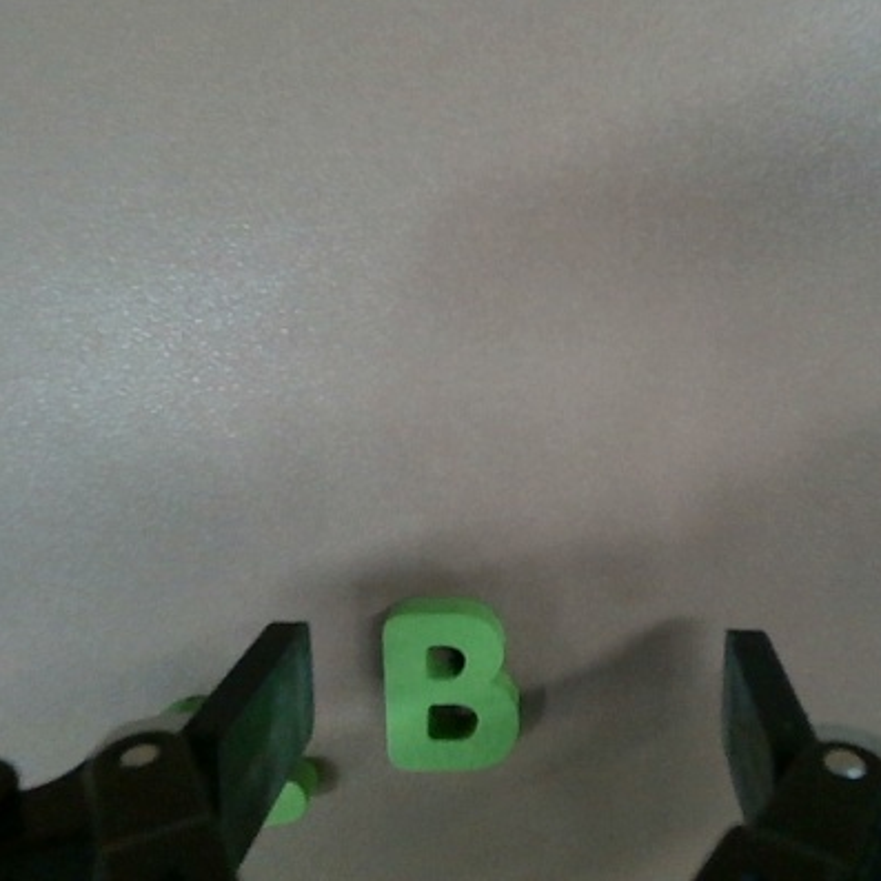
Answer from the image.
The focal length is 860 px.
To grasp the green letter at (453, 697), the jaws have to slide left.
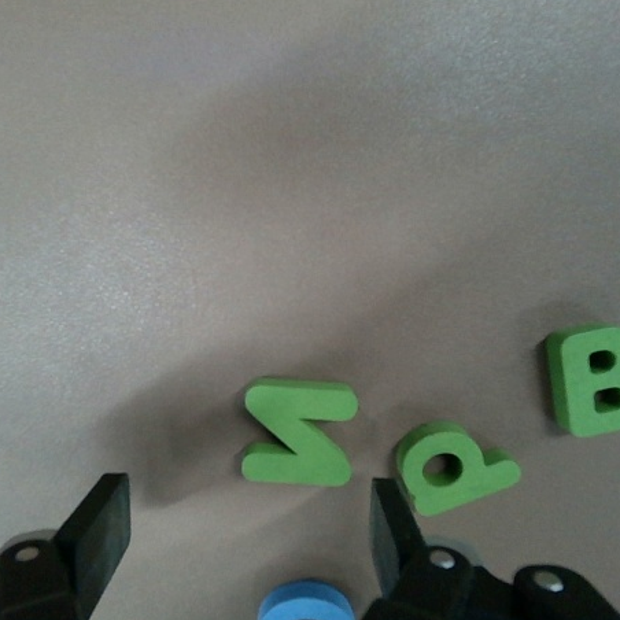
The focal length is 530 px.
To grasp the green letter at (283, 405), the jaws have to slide right.
